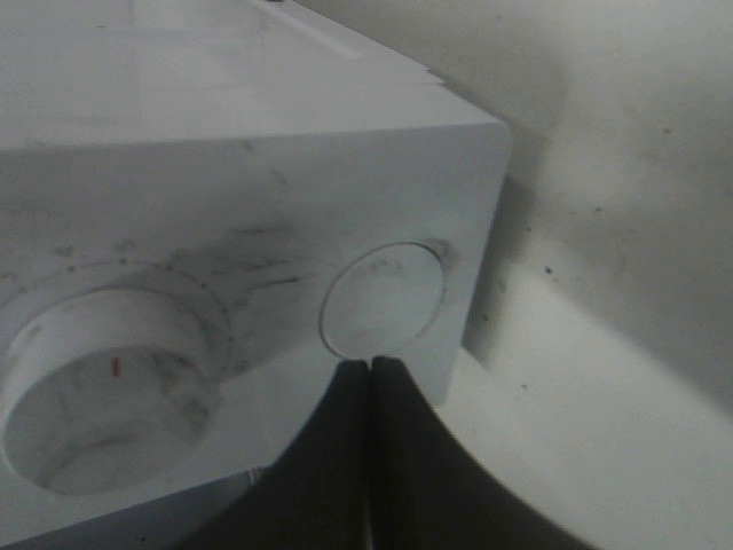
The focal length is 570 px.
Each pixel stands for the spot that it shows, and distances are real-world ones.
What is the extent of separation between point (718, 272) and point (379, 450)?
7.6 centimetres

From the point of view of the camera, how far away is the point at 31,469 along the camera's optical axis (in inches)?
3.93

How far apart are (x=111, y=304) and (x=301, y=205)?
4.0cm

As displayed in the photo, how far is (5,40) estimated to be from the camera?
13.7cm

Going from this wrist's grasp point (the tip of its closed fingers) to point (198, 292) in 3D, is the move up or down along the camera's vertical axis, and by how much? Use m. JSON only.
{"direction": "up", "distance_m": 0.023}

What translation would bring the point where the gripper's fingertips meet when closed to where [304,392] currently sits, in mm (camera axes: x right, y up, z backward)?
(-16, -4, -26)

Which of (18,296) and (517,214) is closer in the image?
(18,296)

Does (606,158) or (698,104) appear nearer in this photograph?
(698,104)

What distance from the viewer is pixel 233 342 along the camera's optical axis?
0.13m

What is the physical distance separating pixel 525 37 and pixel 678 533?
12.6cm

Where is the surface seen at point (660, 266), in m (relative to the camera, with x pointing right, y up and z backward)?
(0.064, -0.003, -0.126)

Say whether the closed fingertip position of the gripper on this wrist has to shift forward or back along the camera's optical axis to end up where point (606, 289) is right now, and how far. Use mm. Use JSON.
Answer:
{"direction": "forward", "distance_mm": 20}

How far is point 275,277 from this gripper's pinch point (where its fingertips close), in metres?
0.03

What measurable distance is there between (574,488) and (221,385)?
10.1 centimetres

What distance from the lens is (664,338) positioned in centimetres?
12.7

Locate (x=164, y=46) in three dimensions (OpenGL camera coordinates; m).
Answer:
(-0.053, 0.055, -0.152)

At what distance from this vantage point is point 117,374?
98 mm

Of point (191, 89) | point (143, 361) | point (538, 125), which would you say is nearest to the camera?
point (143, 361)

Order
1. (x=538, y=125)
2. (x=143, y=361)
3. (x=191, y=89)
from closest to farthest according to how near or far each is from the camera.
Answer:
(x=143, y=361) < (x=191, y=89) < (x=538, y=125)

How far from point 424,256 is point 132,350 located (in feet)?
0.23

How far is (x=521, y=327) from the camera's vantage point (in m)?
0.17

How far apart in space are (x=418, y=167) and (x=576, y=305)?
0.06m

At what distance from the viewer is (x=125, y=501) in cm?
13.8

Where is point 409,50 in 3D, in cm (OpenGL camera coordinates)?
(1.5, 7.2, -20.5)

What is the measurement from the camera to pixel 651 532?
138 millimetres

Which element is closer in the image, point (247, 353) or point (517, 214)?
point (247, 353)

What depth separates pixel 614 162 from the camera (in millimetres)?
133
